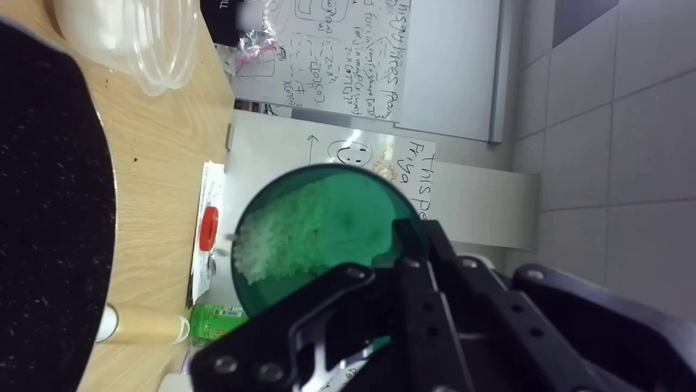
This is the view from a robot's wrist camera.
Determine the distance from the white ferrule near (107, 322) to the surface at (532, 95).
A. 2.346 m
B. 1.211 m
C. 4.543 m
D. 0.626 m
C.
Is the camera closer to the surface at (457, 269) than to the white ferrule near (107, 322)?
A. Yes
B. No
A.
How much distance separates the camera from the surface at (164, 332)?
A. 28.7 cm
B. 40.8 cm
A.
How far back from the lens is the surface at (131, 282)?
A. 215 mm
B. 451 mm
B.
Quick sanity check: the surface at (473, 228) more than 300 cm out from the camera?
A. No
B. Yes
B.
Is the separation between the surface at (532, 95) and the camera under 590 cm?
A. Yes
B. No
A.
